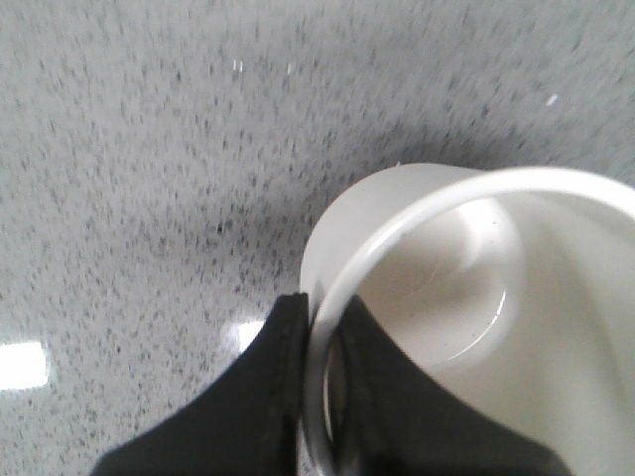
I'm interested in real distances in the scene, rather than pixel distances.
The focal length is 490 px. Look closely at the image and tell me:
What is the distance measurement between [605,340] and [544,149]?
0.09 meters

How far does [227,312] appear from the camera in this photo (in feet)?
0.74

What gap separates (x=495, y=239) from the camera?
0.18 m

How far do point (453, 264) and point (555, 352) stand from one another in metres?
0.04

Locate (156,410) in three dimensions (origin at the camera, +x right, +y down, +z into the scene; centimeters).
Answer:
(-7.5, 9.0, 22.7)

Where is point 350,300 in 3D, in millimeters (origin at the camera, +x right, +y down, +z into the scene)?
(7, 18, 105)

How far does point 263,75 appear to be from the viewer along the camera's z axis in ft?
0.73

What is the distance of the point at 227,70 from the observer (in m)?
0.23

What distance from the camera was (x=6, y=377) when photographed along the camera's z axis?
23.4 cm

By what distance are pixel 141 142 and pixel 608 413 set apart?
20.9cm

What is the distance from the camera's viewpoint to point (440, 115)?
0.708ft

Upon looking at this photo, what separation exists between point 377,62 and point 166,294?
0.470 ft

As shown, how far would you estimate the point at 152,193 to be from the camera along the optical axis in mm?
228

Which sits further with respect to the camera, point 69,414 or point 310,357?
point 69,414

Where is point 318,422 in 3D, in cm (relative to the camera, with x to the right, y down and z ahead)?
(0.0, 4.4, 10.5)

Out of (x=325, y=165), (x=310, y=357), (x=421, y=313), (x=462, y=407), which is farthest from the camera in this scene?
(x=325, y=165)

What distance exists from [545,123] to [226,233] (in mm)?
149

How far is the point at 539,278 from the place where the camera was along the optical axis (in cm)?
17.0

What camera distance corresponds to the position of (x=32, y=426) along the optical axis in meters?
0.23

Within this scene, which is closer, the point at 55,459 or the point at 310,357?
the point at 310,357

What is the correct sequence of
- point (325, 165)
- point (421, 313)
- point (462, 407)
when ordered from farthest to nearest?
point (325, 165), point (421, 313), point (462, 407)

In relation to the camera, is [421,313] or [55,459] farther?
[55,459]

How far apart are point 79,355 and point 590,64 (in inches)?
10.39
